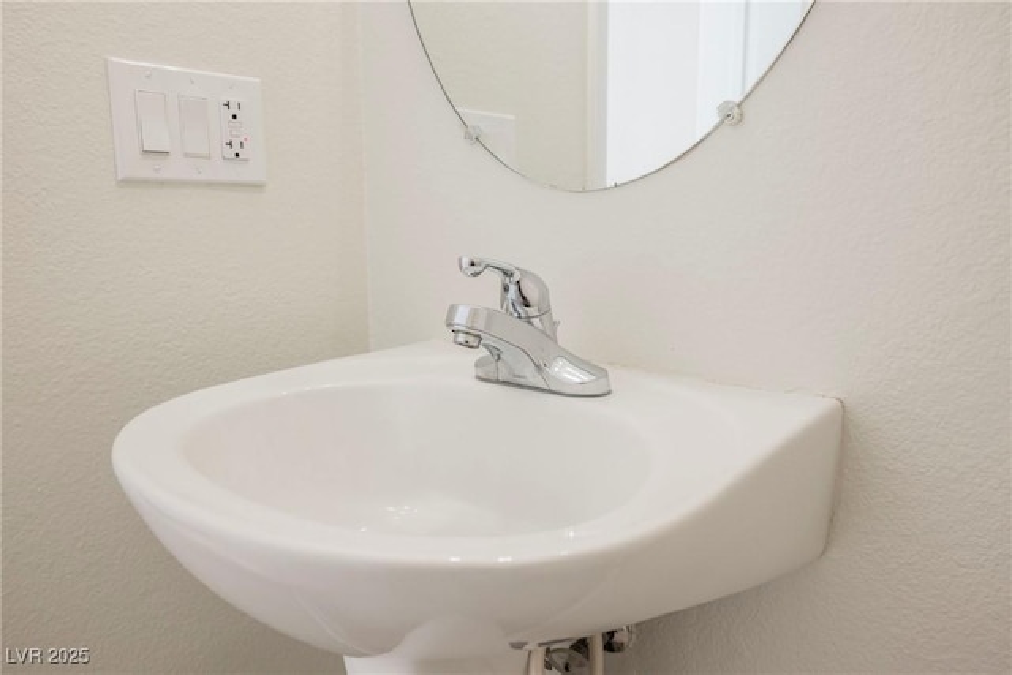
Which of the light switch plate and the faucet handle is the camera farther from?
Options: the faucet handle | the light switch plate
the light switch plate
quick check: the spot at (522, 563) or the spot at (590, 316) closer to cam?
Options: the spot at (590, 316) | the spot at (522, 563)
the spot at (522, 563)
Can you tell how far the white rocker switch located at (152, 124) is from the camera?
Options: 62.4 inches | 34.9 inches
34.9 inches
How far away does the spot at (633, 236) sit from the point where this was shot?
Options: 32.2 inches | 62.8 inches
32.2 inches
Where along the depth axis is the spot at (268, 95), counting from the camera?
Options: 61.0 inches | 38.5 inches
38.5 inches
Straight-line distance, the white rocker switch located at (152, 124) to the faucet handle located at (516, 291)?
Options: 35.0 inches | 16.1 inches
16.1 inches
